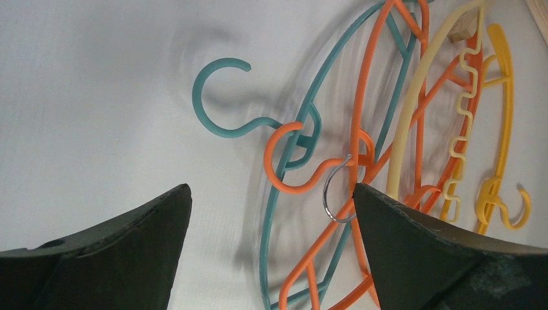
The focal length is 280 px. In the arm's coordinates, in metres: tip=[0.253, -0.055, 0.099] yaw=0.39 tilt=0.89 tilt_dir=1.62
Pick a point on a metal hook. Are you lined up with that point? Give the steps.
Metal hook: at (349, 219)
Going straight down, the gripper lands at: (231, 170)
Offset right in the picture ≈ 0.107 m
Offset up in the picture ≈ -0.049 m
Picture right, in the arm's axes = (cos(yaw), sin(yaw)) = (cos(0.39), sin(0.39)) = (0.925, 0.380)
Picture up, in the arm's axes = (-sin(yaw), cos(yaw)) = (-0.380, 0.925)
Move = offset right × picture right + offset up × picture up = 0.107 × (0.925, 0.380) + (-0.049) × (-0.380, 0.925) = (0.118, -0.005) m
Goal = tip + move = (0.253, -0.055) + (0.118, -0.005) = (0.371, -0.060) m
Length of the move = √(0.118² + (-0.005)²) = 0.118 m
Lined up (within 0.02 m)? 0.118 ≥ 0.02, so no
